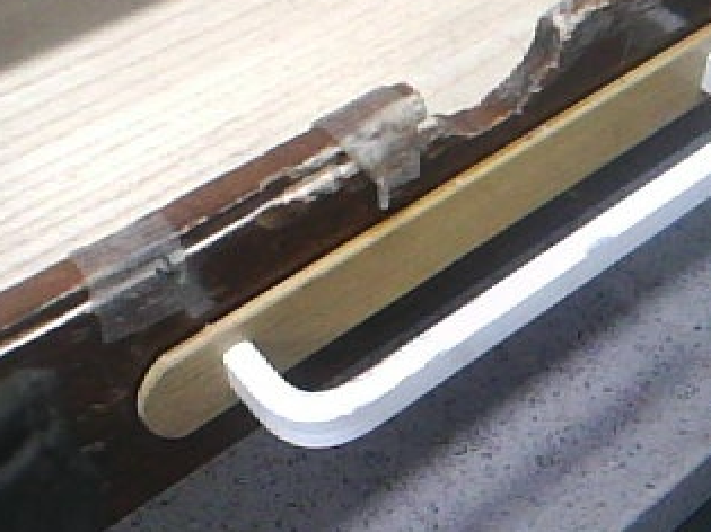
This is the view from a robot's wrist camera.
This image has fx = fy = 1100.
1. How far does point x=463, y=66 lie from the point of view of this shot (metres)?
0.348 metres.
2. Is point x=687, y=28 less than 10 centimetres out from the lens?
No.
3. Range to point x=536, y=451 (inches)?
15.5 inches.
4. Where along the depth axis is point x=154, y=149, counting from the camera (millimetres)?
338 millimetres.
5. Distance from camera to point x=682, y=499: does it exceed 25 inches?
No.
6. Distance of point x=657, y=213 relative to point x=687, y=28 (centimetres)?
5.6 centimetres.
